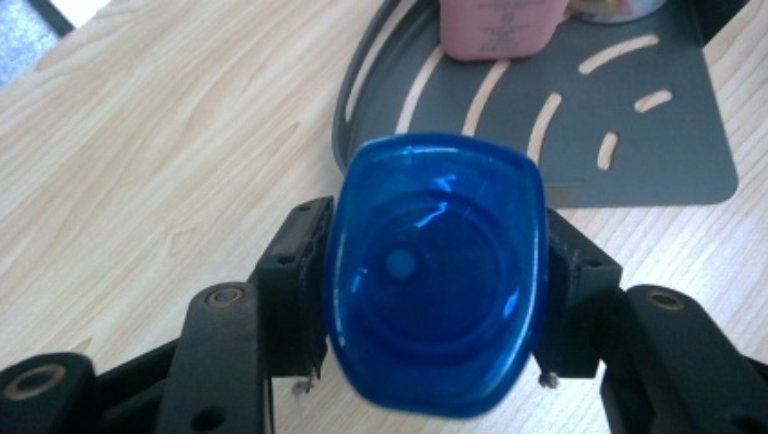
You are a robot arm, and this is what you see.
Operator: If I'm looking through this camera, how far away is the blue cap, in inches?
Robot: 3.2
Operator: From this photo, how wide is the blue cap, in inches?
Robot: 1.8
